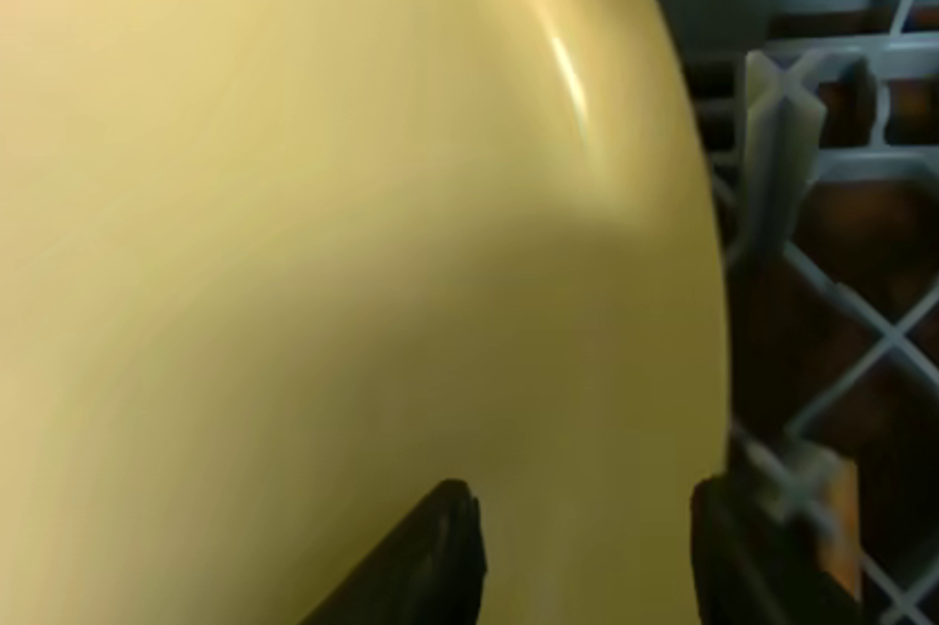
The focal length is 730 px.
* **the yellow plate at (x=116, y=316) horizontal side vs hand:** left
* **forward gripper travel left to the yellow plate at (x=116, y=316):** 42 mm
